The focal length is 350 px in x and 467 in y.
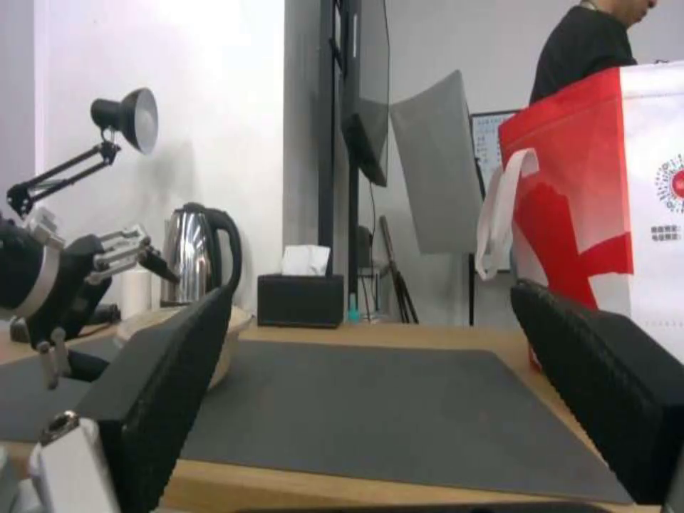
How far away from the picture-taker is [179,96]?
39.67 inches

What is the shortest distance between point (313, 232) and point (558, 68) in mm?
856

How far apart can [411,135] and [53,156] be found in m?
1.504

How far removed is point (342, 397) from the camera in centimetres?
44.4

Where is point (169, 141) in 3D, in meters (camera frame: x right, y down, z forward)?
(-0.525, -0.263, 1.017)

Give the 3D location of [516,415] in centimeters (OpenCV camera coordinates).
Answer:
(19.7, 13.5, 40.3)

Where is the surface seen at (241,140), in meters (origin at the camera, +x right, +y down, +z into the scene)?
(-0.295, -0.252, 0.976)

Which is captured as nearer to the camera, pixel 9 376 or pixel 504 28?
pixel 9 376

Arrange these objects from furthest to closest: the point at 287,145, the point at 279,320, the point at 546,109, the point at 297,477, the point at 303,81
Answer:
the point at 303,81 > the point at 287,145 > the point at 279,320 > the point at 546,109 > the point at 297,477

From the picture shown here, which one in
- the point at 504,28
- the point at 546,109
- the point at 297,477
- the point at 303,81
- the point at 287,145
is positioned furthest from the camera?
the point at 504,28

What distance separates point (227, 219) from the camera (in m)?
0.909

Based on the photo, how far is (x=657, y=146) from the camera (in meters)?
0.334

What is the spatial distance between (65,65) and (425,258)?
8.111 feet

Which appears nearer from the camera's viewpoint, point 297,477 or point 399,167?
point 297,477

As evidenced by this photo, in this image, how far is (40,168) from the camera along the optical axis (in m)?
1.093

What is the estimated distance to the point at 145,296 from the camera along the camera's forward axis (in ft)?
2.781

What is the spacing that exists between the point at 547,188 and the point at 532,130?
0.182 feet

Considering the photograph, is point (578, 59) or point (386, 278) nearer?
point (578, 59)

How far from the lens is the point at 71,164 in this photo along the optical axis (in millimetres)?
826

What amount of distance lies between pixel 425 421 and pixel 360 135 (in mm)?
689

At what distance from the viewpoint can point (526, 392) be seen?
1.545 feet

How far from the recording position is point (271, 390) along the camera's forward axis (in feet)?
1.523

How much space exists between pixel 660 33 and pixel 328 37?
9.156 feet
